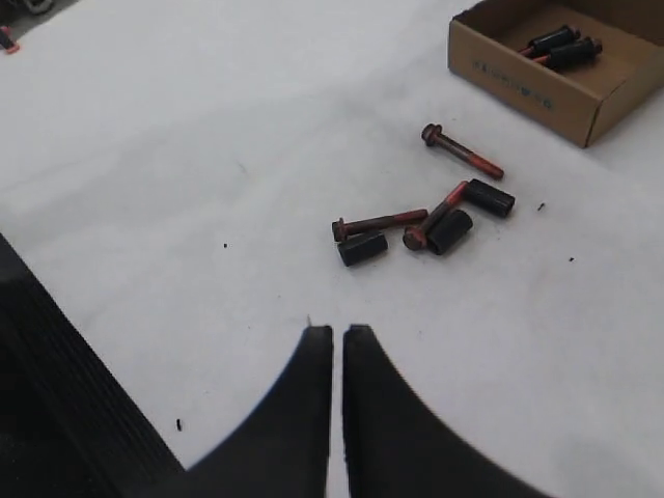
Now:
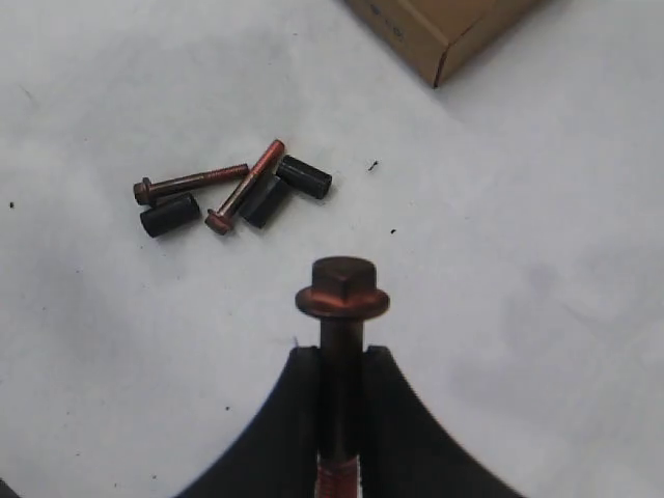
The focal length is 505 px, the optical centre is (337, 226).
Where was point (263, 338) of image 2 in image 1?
[456, 353]
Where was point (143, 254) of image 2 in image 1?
[337, 282]
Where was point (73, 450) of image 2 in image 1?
hidden
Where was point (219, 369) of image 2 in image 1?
[416, 382]
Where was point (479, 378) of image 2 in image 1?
out of view
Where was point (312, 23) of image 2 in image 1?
[468, 111]
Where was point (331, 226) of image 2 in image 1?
[509, 256]
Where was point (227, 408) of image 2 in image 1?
hidden
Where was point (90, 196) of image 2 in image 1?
[290, 239]
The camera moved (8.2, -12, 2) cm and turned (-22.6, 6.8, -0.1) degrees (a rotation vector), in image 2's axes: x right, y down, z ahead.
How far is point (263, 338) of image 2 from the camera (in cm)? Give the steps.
Match in image 1: (456, 353)
Lens distortion: small
With the camera's turn undone = (456, 353) rotated by (22.6, -6.8, 0.1) degrees = (392, 150)
Shift in y = 150 − 338 = -188 px
Pixels from centre = 150 − 226 = -76 px
Depth = (focal length × move down − pixels from centre × move ahead) ÷ shift = (505 × (-12) − (-76) × 2) ÷ (-188) = (-6060 − (-152)) ÷ (-188) = -5908 ÷ (-188) = 31.4 cm
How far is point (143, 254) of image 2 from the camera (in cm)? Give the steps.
Match in image 1: (337, 282)
Lens distortion: small
With the camera's turn undone = (337, 282) rotated by (22.6, -6.8, 0.1) degrees = (275, 78)
Shift in y = 78 − 254 = -176 px
Pixels from centre = 78 − 226 = -148 px
Depth = (focal length × move down − pixels from centre × move ahead) ÷ shift = (505 × (-12) − (-148) × 2) ÷ (-176) = (-6060 − (-296)) ÷ (-176) = -5764 ÷ (-176) = 32.8 cm
